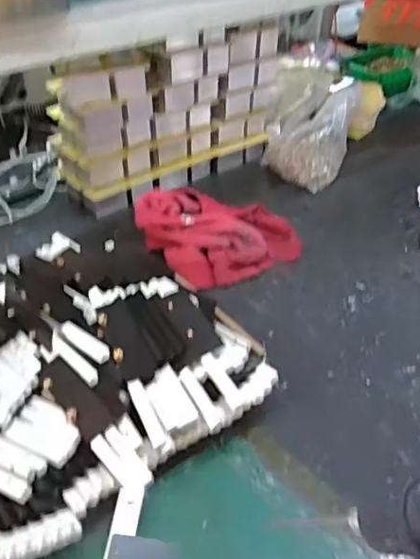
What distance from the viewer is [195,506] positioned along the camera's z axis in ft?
1.802

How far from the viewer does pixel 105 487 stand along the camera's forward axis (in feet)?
1.719

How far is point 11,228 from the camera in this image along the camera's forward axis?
39.55 inches

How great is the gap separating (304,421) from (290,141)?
0.668m

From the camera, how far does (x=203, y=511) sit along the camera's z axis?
0.545m

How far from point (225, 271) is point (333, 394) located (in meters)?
0.268

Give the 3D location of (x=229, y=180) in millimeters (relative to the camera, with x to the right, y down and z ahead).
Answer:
(42, -213, 1183)

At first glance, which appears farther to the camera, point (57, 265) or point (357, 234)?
point (357, 234)

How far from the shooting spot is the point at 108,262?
80.6 centimetres

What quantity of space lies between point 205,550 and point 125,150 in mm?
740

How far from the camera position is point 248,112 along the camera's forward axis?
1192mm

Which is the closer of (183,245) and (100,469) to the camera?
(100,469)

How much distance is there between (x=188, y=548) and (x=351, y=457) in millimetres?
197

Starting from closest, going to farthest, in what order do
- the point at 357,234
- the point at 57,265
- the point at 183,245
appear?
the point at 57,265 < the point at 183,245 < the point at 357,234

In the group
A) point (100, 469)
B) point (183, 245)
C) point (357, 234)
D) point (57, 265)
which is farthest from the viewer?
point (357, 234)

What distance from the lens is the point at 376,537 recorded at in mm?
235

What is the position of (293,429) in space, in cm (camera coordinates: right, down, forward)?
(9.7, 17.4, 62.8)

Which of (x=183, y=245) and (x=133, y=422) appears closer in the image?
(x=133, y=422)

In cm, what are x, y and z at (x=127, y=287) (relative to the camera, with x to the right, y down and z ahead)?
(-11.0, 1.1, 72.5)

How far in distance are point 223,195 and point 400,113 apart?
75.2cm

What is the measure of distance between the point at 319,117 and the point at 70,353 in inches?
31.98

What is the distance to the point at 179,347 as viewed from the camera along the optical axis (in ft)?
2.019

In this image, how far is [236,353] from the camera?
24.81 inches
